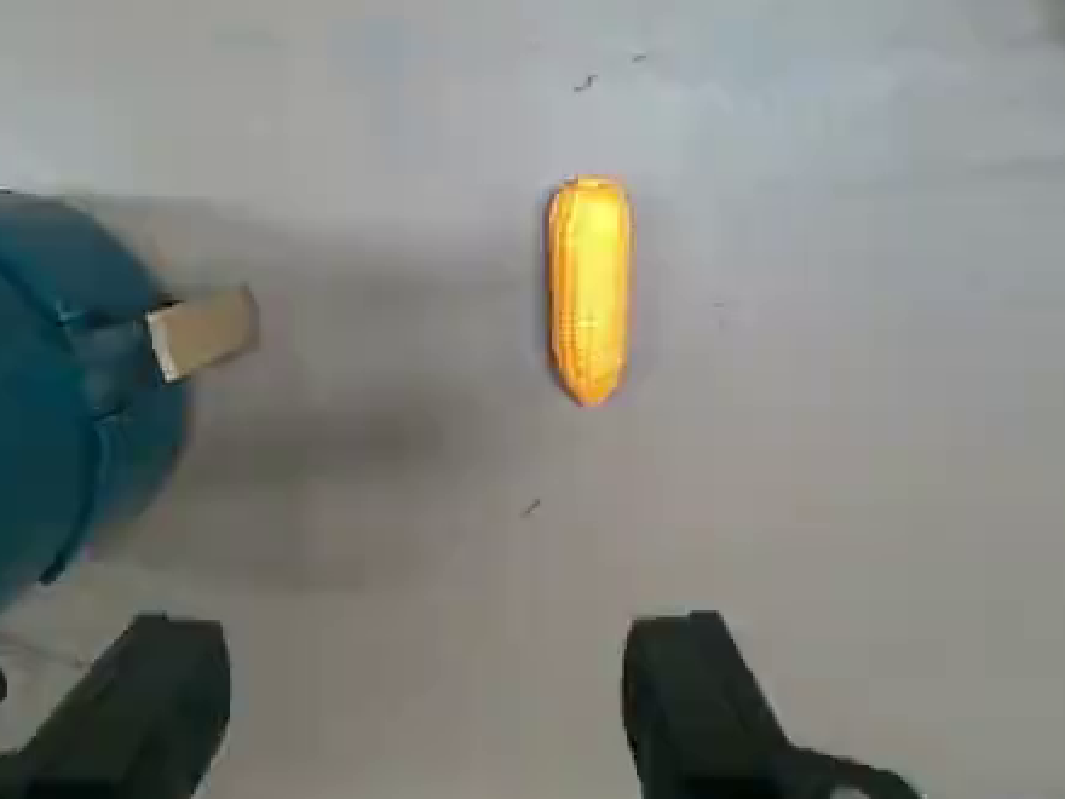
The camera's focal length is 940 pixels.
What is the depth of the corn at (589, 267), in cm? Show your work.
Actual size ≈ 13.5 cm
Opposite edges: (589, 177), (589, 405)
Size in pixels = 405 − 177 = 228 px
Depth = focal length × actual size / size in pixels = 940 × 13.5 / 228 = 55.7 cm
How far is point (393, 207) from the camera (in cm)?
57.4
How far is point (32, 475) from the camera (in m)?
0.41
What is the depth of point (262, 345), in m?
0.59
